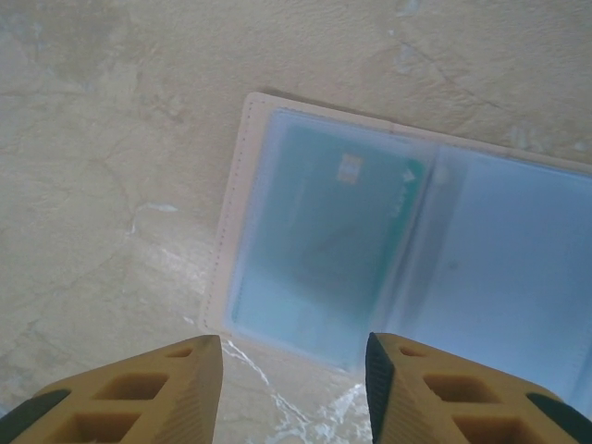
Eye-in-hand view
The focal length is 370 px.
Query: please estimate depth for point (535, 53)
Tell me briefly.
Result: About 5.1 in.
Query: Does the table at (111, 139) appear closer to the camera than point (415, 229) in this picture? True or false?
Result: False.
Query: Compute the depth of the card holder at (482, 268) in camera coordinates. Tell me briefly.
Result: Around 5.4 in.
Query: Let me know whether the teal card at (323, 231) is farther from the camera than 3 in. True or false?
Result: True.
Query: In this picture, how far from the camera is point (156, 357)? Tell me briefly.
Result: Approximately 3.0 in.
